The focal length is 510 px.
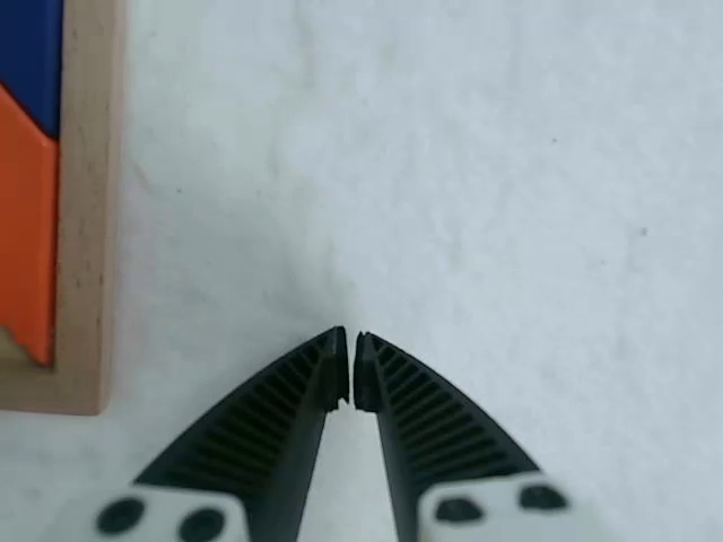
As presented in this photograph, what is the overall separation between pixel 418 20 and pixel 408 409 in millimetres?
87

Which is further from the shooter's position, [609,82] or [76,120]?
[609,82]

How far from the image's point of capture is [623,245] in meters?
0.132

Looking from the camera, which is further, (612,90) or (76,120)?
(612,90)

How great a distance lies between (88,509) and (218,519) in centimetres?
1.8

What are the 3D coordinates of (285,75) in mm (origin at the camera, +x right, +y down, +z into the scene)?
(-20, -45, 116)

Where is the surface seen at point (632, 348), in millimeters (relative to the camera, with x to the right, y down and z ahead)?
(69, 20, 136)

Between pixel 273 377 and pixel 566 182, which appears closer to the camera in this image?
pixel 273 377

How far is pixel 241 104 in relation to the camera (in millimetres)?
116

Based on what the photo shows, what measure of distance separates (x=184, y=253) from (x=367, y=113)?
54 mm

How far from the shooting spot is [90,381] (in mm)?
114

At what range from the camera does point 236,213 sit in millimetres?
120

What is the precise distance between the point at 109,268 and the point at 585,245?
11.4 centimetres

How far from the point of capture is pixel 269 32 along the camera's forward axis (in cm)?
11.5

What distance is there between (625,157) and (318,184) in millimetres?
77

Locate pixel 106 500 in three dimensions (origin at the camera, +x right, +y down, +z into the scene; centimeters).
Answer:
(-3.8, 3.3, 7.3)

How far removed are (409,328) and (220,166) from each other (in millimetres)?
60

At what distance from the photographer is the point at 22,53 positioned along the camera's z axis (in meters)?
0.100

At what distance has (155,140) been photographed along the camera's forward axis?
0.115 meters

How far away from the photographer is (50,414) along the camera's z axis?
0.122 meters

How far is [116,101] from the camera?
109mm
